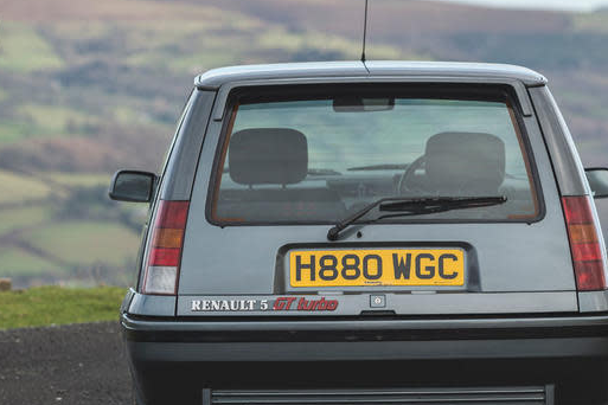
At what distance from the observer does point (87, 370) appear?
17.3 m

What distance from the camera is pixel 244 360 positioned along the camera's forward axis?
9.18 meters

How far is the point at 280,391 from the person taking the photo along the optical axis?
928 cm

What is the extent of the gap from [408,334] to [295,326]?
1.28ft

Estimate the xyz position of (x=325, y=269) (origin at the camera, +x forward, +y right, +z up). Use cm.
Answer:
(927, 7, -23)

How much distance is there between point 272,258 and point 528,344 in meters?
0.94

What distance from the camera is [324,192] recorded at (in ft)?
31.6

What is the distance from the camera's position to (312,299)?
9203 millimetres

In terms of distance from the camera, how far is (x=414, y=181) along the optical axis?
979cm

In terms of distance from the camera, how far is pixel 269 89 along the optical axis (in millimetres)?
9853

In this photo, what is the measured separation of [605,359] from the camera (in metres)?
9.25

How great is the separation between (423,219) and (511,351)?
0.59 metres

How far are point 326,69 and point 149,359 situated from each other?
4.82 ft

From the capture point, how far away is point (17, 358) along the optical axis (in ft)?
59.8

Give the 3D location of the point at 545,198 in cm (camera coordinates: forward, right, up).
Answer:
(946, 86, 1)

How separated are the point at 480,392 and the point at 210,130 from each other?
4.63 ft

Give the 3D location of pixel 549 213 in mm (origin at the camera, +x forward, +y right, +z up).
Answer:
(9413, 868, -40)

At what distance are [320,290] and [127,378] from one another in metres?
7.52
